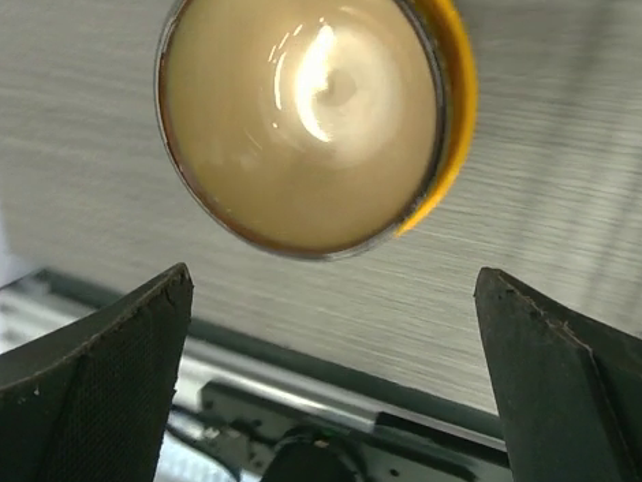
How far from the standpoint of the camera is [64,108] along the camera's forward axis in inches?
14.01

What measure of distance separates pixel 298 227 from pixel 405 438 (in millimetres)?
198

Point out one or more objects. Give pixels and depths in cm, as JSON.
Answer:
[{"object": "bench", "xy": [596, 85], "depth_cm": 22.1}, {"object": "cream bowl", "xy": [302, 98], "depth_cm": 21.5}, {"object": "yellow bowl", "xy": [454, 44], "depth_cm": 17.6}]

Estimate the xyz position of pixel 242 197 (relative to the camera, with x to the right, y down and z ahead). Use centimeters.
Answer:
(-3.2, -1.8, 21.9)

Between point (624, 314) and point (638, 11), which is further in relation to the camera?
point (624, 314)

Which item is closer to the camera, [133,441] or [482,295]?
[133,441]

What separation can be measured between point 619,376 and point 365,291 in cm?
23.9

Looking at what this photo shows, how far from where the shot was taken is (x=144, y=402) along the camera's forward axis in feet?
0.380

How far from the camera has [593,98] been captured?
0.223 m

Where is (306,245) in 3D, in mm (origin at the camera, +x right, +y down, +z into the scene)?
(-5, 1, 209)

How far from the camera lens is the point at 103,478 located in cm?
9.7

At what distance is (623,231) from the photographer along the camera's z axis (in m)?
0.239

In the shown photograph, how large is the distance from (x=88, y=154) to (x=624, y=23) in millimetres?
322

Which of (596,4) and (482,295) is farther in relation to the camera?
(596,4)

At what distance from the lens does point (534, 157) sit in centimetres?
24.3

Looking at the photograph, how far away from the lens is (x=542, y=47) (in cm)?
22.3

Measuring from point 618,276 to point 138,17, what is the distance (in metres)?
0.291

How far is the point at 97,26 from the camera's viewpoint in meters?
0.318
